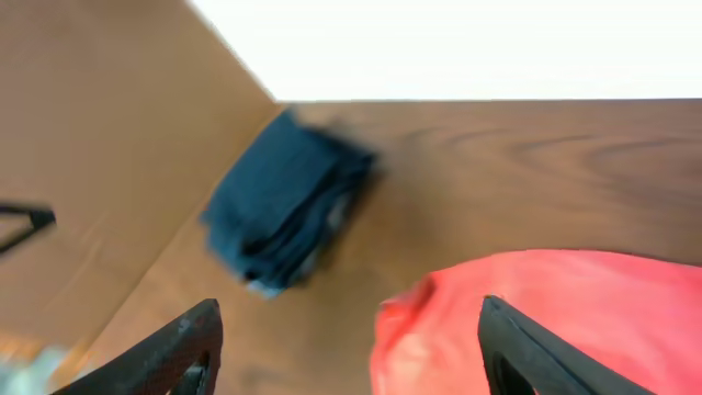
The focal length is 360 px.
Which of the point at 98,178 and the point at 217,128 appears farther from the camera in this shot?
the point at 217,128

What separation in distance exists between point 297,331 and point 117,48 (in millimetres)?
709

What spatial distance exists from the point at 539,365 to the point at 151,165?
3.118 ft

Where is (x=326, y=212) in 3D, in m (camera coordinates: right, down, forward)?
(-0.033, 0.025, 0.548)

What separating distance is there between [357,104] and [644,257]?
0.591 metres

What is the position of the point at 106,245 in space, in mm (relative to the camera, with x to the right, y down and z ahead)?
(-566, 116, 830)

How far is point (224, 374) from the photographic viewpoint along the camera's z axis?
22.17 inches

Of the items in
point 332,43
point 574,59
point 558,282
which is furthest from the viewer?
point 332,43

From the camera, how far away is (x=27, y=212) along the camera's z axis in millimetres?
270

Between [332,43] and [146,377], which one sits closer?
[146,377]

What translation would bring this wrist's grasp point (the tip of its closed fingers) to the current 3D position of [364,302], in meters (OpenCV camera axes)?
(0.024, 0.115, 0.408)

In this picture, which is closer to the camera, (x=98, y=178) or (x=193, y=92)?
(x=98, y=178)

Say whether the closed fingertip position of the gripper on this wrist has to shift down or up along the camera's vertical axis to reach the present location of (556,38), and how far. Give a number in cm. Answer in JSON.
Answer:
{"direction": "up", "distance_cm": 23.1}

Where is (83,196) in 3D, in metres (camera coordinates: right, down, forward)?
(-0.583, 0.002, 0.779)

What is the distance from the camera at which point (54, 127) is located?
0.721 metres

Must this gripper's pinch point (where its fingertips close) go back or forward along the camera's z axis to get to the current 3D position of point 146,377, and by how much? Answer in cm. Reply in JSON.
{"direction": "back", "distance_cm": 3.4}

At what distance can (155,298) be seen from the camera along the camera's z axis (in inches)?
31.36

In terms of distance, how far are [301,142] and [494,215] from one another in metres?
0.329

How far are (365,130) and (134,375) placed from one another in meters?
0.697

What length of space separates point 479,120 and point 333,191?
0.267 m

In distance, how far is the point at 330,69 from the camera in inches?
30.04

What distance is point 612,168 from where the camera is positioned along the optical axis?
1.391 ft

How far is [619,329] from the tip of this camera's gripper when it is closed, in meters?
0.365

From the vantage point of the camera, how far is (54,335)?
2.653ft

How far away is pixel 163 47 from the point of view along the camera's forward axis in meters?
0.821

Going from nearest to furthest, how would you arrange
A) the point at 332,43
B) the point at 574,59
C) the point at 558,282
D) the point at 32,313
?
the point at 558,282 → the point at 574,59 → the point at 332,43 → the point at 32,313

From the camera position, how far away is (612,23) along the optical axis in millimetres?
392
